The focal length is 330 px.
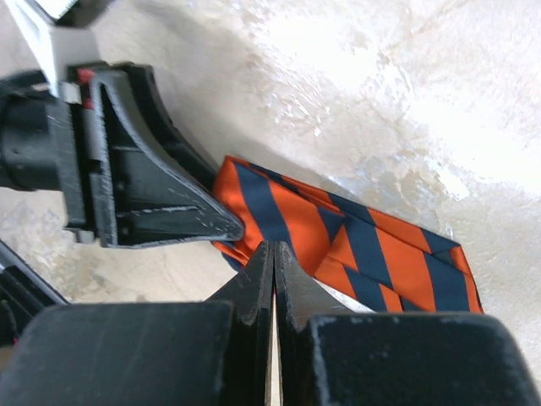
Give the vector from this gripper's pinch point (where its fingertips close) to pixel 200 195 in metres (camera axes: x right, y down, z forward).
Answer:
(-0.046, -0.026, 0.056)

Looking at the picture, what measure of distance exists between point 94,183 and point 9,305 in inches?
11.82

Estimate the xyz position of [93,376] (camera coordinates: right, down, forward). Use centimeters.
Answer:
(-1.7, 1.5, 2.9)

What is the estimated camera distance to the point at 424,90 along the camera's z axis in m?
0.20

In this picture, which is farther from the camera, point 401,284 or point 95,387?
point 401,284

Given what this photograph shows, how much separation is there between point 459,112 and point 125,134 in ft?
0.63

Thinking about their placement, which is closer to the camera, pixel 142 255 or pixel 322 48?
pixel 322 48

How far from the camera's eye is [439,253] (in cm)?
20.8

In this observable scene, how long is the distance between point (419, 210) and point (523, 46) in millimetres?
104

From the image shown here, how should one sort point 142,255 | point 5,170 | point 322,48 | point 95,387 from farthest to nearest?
point 142,255 > point 322,48 > point 5,170 > point 95,387

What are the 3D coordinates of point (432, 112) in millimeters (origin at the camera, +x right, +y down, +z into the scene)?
(94, -58, 200)

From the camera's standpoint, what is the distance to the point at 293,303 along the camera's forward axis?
3.16 inches

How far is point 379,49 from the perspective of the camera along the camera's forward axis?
0.20 meters

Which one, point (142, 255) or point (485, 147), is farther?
point (142, 255)

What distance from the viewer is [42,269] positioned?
365mm

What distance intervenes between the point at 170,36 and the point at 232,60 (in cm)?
5.8

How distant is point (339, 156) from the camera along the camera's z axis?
0.738ft

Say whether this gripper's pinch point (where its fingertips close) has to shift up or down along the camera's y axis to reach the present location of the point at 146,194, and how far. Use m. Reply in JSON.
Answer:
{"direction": "up", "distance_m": 0.026}

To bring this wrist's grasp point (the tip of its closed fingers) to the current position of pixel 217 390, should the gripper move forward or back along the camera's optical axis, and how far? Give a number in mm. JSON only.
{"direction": "back", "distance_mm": 117}

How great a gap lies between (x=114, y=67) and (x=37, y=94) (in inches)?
1.85

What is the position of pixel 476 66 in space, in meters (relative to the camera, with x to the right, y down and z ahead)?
(0.113, -0.081, 0.187)

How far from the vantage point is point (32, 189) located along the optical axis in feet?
0.65

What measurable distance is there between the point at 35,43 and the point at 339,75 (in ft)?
0.55

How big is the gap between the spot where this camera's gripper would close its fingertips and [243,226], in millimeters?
74

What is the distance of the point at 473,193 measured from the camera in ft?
0.66

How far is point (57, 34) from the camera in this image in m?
0.16

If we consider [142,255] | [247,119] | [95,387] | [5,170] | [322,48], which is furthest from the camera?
[142,255]
